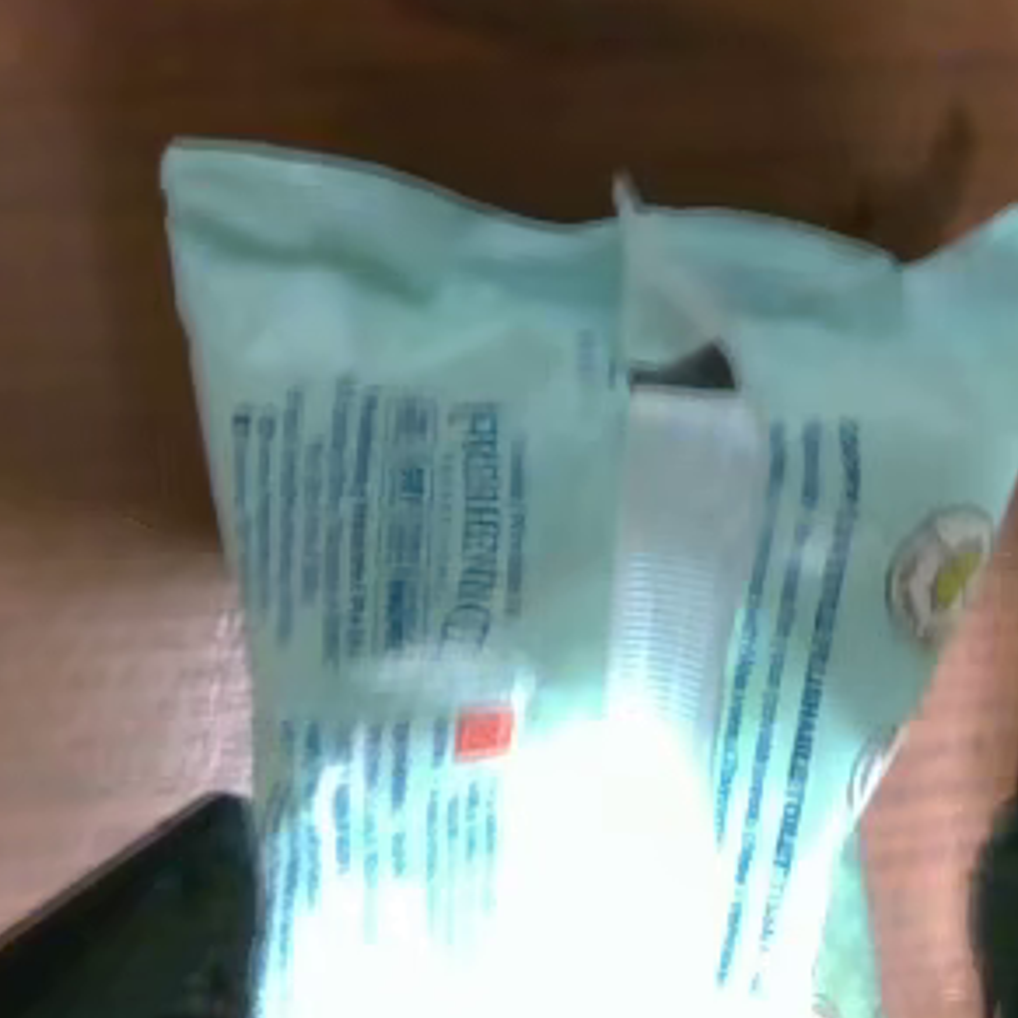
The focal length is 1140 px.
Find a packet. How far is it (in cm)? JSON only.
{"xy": [613, 453], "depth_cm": 9.0}
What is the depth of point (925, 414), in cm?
9.6
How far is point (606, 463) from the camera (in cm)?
9.0
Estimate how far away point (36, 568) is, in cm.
11.6
